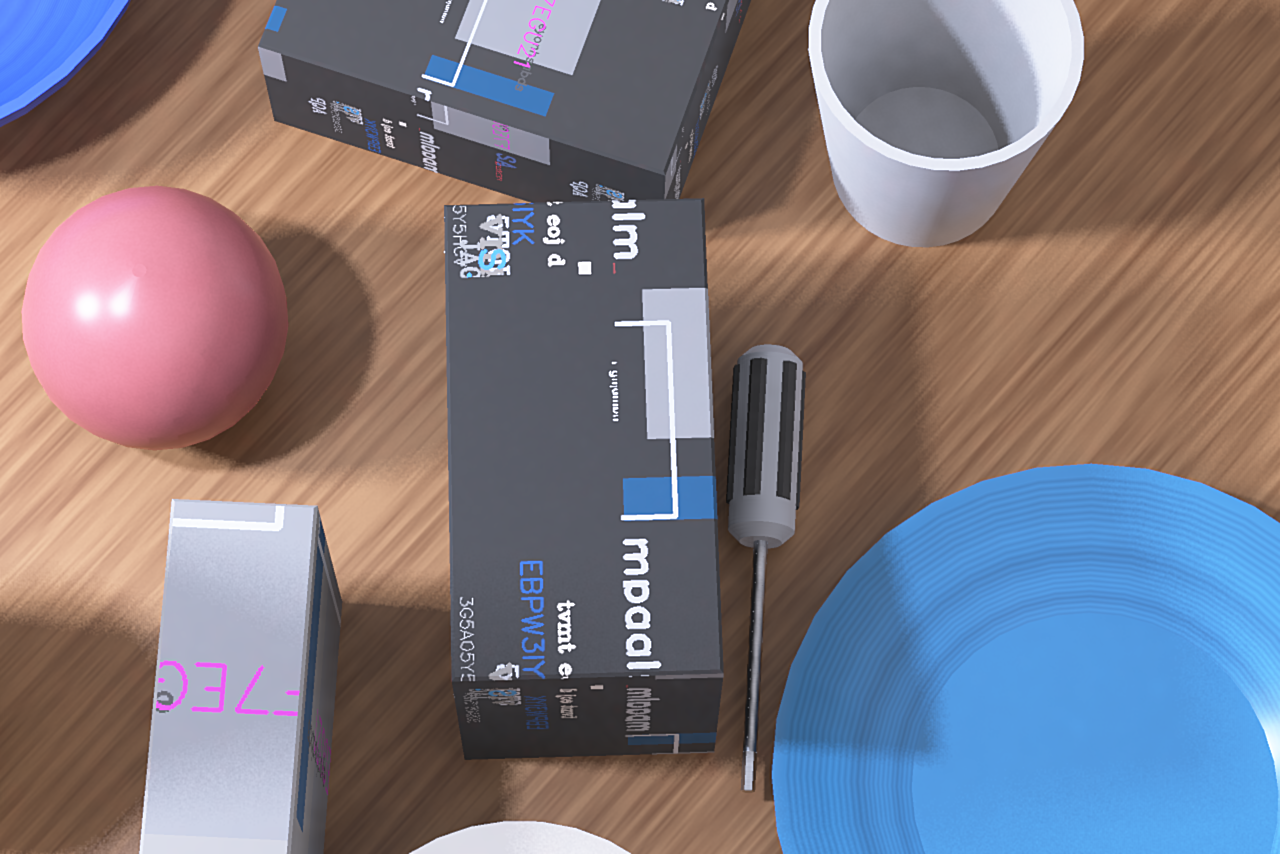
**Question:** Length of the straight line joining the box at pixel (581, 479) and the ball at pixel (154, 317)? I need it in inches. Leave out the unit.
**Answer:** 4.5

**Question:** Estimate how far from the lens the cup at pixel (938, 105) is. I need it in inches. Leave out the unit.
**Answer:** 37.8

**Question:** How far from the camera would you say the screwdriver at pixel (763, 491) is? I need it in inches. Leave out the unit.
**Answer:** 35.9

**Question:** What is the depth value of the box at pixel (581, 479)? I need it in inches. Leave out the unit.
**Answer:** 33.3

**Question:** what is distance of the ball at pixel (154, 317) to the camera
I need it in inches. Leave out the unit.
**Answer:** 34.5

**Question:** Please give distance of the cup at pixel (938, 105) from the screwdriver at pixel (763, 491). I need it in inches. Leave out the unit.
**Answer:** 4.9

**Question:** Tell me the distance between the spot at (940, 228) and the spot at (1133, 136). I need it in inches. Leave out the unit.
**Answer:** 2.6

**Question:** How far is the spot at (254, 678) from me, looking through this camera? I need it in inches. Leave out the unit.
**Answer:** 32.6

